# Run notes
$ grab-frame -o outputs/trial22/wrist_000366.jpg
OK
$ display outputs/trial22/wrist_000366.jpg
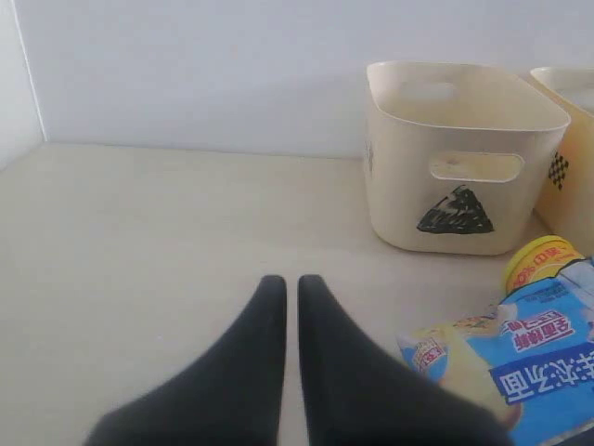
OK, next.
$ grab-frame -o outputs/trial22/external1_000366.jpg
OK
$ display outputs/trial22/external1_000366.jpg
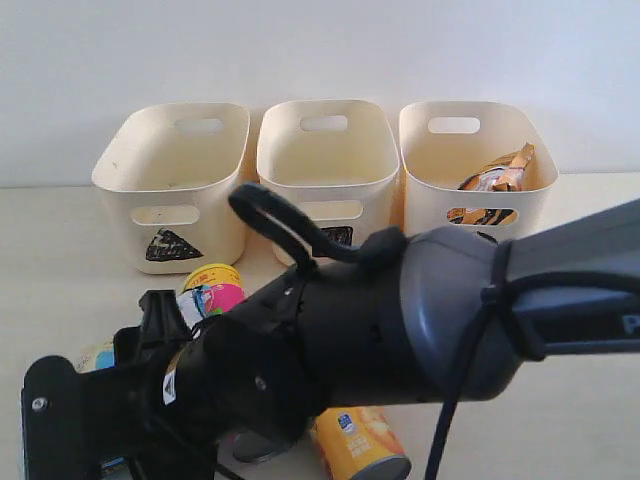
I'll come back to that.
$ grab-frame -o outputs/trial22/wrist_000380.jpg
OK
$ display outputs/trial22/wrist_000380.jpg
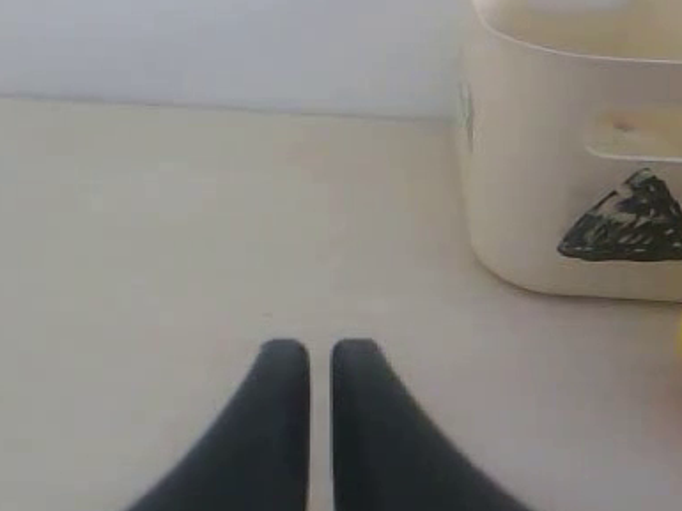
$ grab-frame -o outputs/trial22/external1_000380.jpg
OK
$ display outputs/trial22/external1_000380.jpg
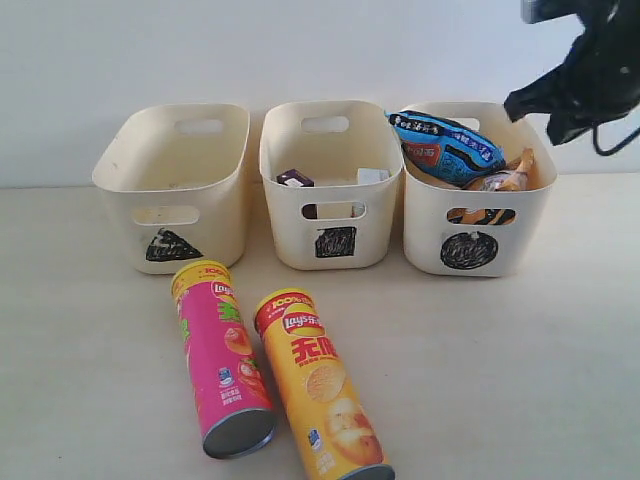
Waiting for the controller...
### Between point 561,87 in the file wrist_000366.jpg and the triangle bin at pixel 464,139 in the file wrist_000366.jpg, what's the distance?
About 276 mm

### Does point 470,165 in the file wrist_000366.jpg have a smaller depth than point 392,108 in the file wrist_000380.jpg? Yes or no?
Yes

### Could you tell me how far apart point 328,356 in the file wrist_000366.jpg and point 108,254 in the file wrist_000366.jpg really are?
About 448 mm

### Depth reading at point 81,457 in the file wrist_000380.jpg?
About 382 mm

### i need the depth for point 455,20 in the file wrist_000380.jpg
About 642 mm

